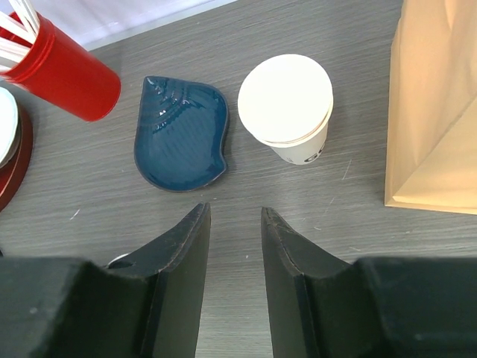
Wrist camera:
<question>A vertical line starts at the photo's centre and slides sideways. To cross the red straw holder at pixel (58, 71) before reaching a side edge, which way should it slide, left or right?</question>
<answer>left</answer>
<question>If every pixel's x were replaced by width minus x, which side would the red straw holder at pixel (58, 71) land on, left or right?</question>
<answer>right</answer>
